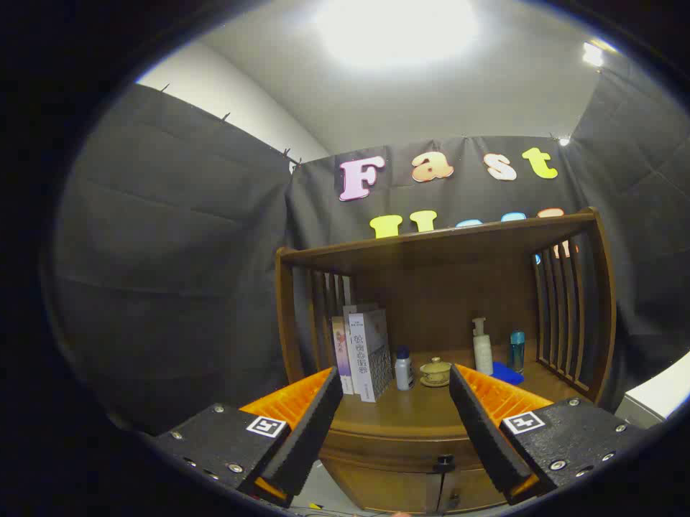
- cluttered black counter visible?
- No
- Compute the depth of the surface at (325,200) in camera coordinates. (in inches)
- About 48.2 in
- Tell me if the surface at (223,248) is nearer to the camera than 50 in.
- Yes
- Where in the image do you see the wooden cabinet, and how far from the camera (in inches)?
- (429,287), 24.2 in
